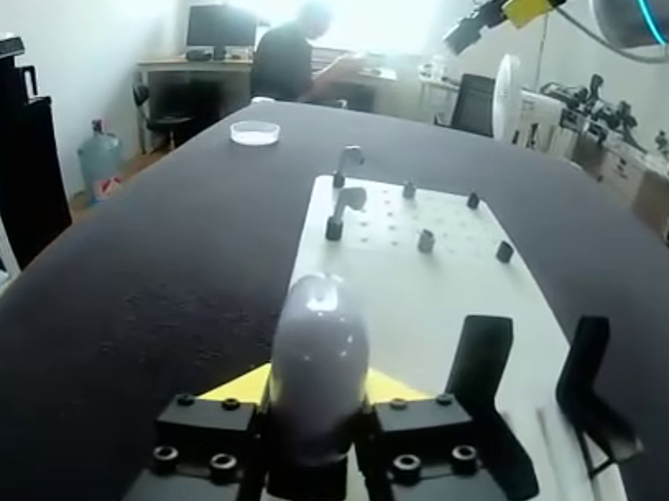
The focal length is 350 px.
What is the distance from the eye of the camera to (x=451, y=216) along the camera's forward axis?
26.9 centimetres

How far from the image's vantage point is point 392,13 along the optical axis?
217.3 centimetres

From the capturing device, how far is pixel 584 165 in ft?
5.677

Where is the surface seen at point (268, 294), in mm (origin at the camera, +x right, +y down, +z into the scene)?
(-34, 23, 176)

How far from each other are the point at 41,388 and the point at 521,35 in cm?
317.1

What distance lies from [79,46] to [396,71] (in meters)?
2.077

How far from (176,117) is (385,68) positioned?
1.424 meters

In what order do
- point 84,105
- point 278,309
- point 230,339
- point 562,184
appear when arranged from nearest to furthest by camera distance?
point 230,339 → point 278,309 → point 562,184 → point 84,105

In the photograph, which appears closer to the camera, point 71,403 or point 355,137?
point 71,403

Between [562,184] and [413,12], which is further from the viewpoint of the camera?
[413,12]

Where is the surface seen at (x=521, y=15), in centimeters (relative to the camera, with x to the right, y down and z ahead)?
(14.3, -17.1, 18.5)

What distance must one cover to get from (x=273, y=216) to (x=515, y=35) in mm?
2961

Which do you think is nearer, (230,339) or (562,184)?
(230,339)

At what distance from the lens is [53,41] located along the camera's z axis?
1096 millimetres

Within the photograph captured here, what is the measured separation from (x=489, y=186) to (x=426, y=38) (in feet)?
8.235

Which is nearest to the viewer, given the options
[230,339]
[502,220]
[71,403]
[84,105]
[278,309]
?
[71,403]

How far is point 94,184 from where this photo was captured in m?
1.492

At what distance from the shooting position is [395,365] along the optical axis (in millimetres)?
141

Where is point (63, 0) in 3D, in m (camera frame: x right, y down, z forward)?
(-1.417, -1.321, 1.026)

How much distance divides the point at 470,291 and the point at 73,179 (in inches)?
86.46

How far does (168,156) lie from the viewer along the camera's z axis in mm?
330

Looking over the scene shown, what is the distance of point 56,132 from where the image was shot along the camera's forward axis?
53.63 inches

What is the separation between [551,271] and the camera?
226 mm
